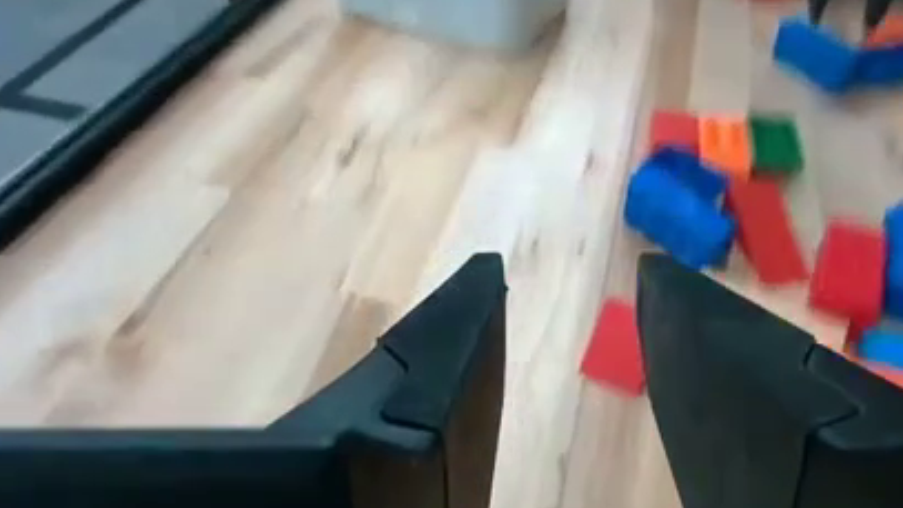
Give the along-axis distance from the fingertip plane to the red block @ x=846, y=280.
22.3 cm

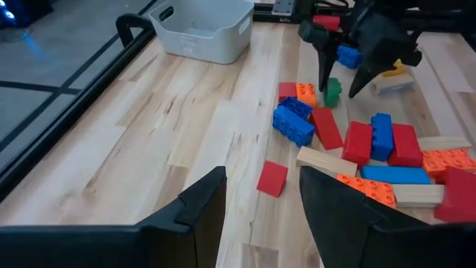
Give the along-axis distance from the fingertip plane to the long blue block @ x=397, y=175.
17.0 cm

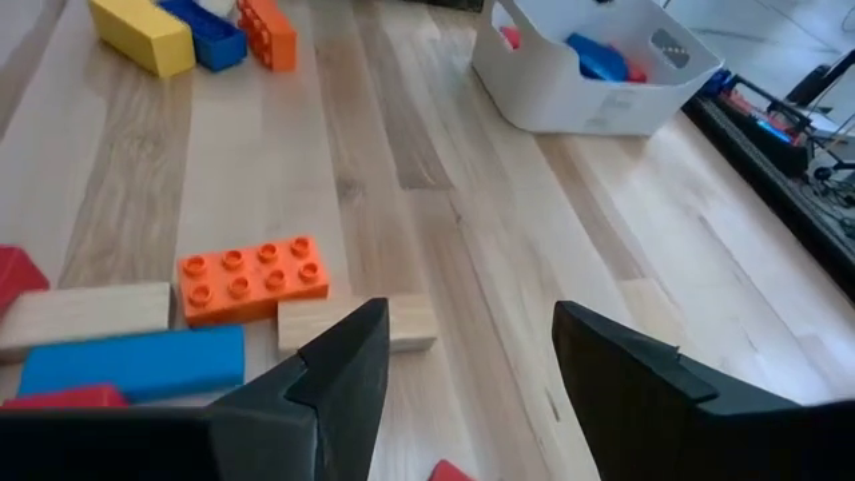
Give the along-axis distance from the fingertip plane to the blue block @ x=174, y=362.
5.1 cm

